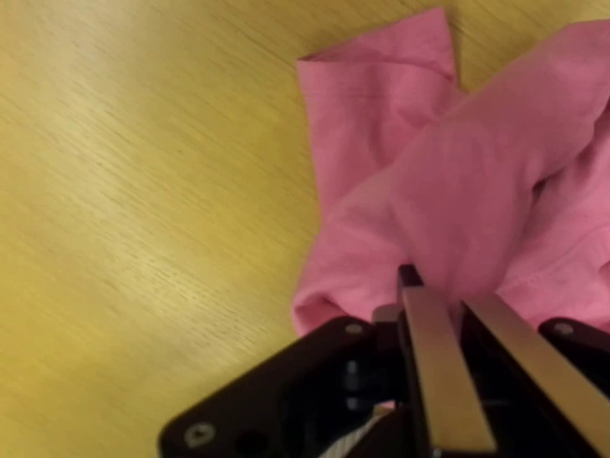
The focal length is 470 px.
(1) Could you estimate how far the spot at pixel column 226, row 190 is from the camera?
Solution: About 275 millimeters.
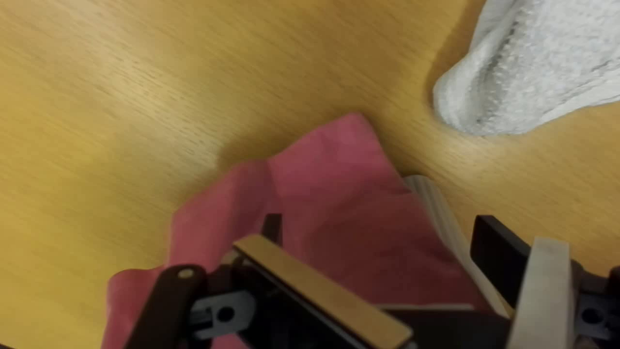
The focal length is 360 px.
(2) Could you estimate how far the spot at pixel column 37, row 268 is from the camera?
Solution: About 351 millimeters.
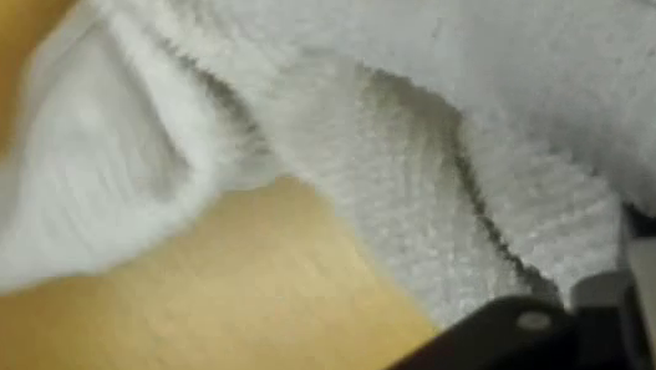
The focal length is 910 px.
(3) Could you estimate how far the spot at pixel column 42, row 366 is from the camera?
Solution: About 359 millimeters.
